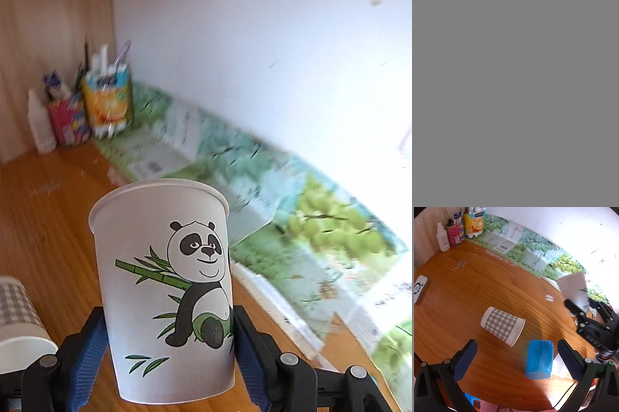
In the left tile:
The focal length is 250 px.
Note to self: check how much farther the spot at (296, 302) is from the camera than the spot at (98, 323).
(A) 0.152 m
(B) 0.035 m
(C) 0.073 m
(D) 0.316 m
A
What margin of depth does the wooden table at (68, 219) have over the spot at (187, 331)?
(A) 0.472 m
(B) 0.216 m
B
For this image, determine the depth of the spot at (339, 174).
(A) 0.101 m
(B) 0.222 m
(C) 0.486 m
B
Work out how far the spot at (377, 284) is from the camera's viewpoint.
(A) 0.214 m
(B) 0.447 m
A
